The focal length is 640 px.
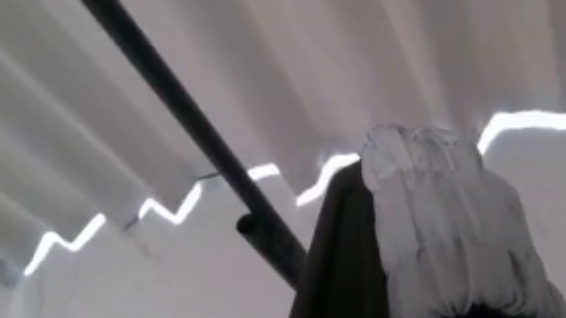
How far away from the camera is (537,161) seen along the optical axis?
4.520 ft

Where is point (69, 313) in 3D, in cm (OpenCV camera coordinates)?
(-55.0, 40.5, 167.8)

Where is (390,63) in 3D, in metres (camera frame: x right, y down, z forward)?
(0.223, -0.194, 1.303)

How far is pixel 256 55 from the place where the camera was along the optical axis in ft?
4.211

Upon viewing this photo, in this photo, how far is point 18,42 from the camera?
49.33 inches

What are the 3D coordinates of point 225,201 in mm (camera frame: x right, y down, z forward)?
(-144, 112, 1665)

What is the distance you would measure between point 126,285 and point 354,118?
0.738 metres

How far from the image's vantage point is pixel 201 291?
1.547 meters

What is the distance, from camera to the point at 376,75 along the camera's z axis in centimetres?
132.2

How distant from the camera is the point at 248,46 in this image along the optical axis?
1.263 meters

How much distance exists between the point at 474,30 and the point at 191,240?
2.845ft

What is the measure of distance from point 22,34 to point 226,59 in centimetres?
38.2

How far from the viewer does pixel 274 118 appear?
1.395 m

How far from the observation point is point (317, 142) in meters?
1.472

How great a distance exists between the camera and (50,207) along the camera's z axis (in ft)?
5.384

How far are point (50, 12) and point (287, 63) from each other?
45.2cm
